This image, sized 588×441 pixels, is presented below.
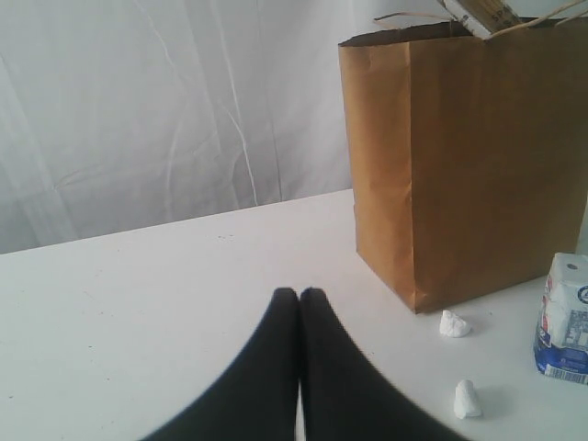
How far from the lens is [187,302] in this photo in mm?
523

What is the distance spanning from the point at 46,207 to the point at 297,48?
19.33 inches

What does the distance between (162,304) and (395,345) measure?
10.49 inches

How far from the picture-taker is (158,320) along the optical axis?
50.1cm

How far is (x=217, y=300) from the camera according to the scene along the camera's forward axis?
521 mm

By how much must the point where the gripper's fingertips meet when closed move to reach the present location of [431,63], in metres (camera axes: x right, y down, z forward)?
(0.107, -0.140, 0.241)

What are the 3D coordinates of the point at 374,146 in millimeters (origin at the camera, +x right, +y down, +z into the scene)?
(76, -51, 425)

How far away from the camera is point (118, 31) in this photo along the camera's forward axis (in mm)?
676

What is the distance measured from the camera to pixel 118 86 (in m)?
0.71

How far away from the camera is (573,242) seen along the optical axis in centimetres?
49.4

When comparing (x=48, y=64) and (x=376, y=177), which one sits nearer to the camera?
(x=376, y=177)

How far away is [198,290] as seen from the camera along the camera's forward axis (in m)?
0.54

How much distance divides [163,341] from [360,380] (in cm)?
43.5

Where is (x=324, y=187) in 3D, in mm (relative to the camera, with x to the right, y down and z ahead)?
(60, -25, 877)

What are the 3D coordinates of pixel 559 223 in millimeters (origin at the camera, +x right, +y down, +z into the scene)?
(276, 24, 473)

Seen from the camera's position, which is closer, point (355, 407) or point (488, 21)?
point (355, 407)

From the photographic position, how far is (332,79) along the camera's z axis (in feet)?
2.56

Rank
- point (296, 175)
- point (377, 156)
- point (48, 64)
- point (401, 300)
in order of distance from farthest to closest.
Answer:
1. point (296, 175)
2. point (48, 64)
3. point (401, 300)
4. point (377, 156)

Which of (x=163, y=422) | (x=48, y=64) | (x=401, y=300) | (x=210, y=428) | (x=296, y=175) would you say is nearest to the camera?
(x=210, y=428)

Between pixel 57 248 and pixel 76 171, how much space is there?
0.14 meters

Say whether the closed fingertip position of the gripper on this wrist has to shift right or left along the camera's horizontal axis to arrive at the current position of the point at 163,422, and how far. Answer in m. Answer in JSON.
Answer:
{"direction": "left", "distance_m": 0.109}

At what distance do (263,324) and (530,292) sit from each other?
46.8 centimetres

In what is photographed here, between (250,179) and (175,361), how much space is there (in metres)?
0.44

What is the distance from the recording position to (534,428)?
1.113 ft

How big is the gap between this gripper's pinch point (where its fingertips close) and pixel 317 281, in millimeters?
420

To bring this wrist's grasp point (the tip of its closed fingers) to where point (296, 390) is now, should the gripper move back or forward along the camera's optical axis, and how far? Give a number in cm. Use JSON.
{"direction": "back", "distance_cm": 3.2}

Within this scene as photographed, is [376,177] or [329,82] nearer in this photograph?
[376,177]
